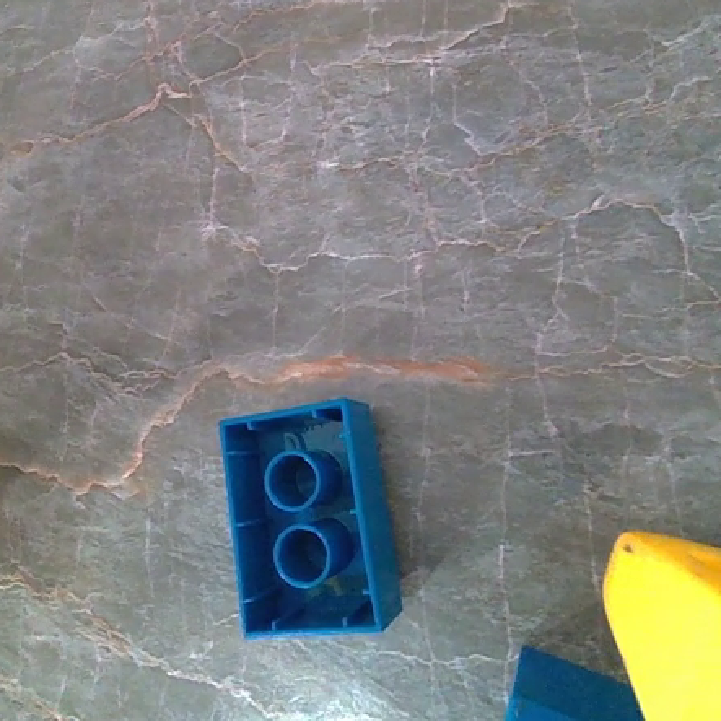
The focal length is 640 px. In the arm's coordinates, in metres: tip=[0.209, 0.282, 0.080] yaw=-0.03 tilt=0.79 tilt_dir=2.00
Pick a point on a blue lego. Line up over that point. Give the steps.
Blue lego: pixel (308, 518)
Where the gripper would land: (377, 538)
Error right in the image ≈ -0.019 m
Error up in the image ≈ 0.003 m
Image right, in the arm's axes = (cos(yaw), sin(yaw)) = (cos(-0.03), sin(-0.03)) = (1.000, -0.030)
Image up, in the arm's axes = (-sin(yaw), cos(yaw)) = (0.030, 1.000)
Move = error right × image right + error up × image up = -0.019 × (1.000, -0.030) + 0.003 × (0.030, 1.000) = (-0.019, 0.004) m
New position = tip + move = (0.209, 0.282) + (-0.019, 0.004) = (0.190, 0.286) m
Length of the move = √((-0.019)² + 0.004²) = 0.019 m
Lined up to begin with (within 0.02 m)? 0.019 < 0.02, so yes
